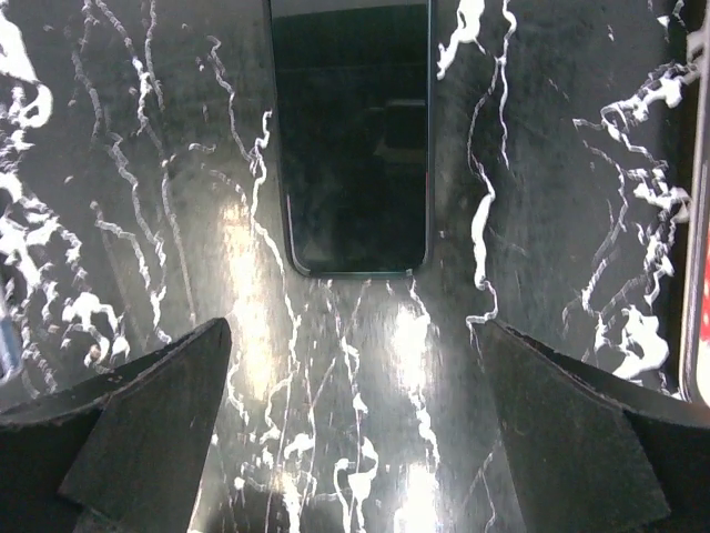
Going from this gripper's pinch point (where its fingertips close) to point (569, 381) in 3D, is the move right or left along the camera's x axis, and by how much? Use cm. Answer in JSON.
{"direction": "right", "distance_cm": 4.5}

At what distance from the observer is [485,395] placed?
25.4 cm

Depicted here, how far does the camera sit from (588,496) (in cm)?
8.0

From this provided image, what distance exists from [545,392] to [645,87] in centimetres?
17.7

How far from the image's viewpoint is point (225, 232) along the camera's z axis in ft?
0.763

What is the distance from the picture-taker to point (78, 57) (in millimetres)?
209

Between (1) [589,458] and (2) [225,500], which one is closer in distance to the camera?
(1) [589,458]

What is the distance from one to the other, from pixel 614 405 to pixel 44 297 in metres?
0.288

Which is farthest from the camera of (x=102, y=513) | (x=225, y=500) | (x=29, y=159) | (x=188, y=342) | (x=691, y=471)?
(x=225, y=500)

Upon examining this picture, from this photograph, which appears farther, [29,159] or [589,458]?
[29,159]

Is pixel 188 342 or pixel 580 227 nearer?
pixel 188 342

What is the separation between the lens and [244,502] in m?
0.290

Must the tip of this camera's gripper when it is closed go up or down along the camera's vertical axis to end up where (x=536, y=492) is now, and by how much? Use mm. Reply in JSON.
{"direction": "down", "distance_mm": 34}

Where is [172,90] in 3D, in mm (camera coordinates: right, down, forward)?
(-92, -89, 211)

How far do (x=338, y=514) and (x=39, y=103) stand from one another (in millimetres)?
297

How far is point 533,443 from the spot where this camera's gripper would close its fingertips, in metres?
0.066

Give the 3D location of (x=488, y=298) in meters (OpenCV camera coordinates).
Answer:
(0.070, 0.015, 0.235)

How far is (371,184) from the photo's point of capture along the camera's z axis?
0.210 m

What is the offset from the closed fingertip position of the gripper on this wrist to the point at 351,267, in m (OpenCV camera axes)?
(-0.002, -0.022, 0.074)

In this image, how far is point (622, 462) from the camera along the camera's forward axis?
6.9 centimetres

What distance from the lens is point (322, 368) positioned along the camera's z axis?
0.835 ft

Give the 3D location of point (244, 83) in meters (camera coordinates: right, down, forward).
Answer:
(-0.055, -0.090, 0.209)

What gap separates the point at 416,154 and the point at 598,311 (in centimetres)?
13.2

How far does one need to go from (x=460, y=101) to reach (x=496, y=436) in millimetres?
193

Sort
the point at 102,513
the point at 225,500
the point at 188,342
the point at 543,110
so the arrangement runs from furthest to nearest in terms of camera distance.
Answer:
the point at 225,500, the point at 543,110, the point at 188,342, the point at 102,513

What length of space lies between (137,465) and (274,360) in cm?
16.8

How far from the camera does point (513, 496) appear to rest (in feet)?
0.904
